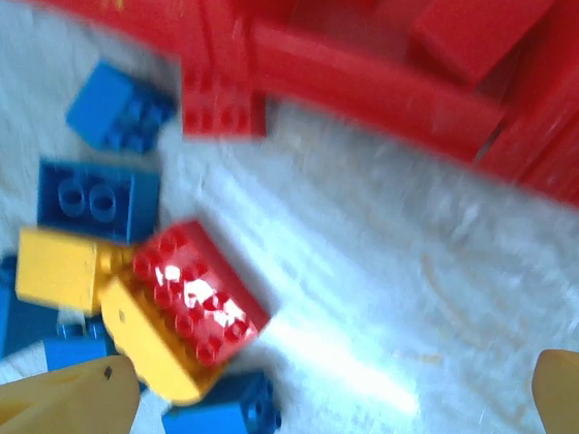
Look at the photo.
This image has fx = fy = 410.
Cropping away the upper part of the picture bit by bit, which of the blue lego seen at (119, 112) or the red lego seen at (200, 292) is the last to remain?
the red lego
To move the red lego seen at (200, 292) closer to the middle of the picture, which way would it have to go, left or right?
right
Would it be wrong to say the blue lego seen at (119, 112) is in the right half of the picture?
yes
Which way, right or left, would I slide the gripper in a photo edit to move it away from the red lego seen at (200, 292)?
right
